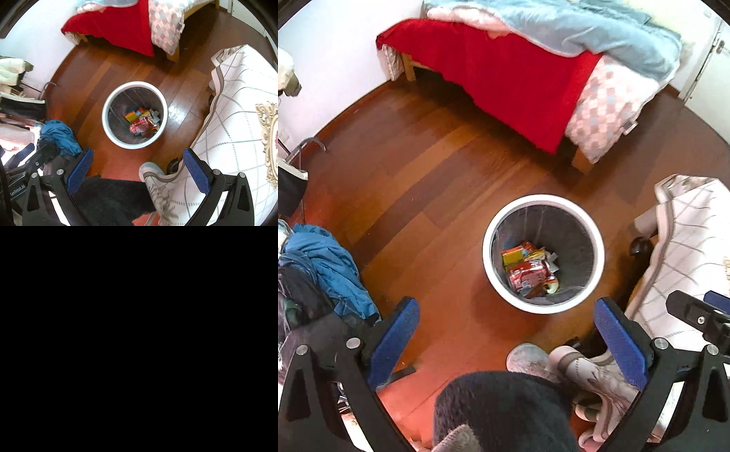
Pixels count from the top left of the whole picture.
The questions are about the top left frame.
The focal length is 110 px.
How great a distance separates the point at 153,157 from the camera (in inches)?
22.90

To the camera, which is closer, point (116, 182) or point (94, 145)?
point (116, 182)

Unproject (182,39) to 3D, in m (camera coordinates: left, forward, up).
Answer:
(-0.390, 0.694, 0.697)

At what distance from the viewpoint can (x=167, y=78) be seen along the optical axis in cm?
65.9

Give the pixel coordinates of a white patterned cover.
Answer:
(235,112)

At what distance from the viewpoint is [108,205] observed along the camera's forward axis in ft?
0.595

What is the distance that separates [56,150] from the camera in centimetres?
51.4

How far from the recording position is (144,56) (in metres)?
0.754

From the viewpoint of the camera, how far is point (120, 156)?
642 mm

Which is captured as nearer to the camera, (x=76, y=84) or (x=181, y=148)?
(x=181, y=148)

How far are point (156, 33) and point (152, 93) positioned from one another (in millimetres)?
349

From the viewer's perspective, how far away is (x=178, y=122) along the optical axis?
22.92 inches

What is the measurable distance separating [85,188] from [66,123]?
878mm

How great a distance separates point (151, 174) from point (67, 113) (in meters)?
0.966

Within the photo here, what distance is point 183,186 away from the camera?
0.163 m

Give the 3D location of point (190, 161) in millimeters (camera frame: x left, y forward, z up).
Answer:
(-50, 89, -42)

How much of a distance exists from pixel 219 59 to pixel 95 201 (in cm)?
69.3
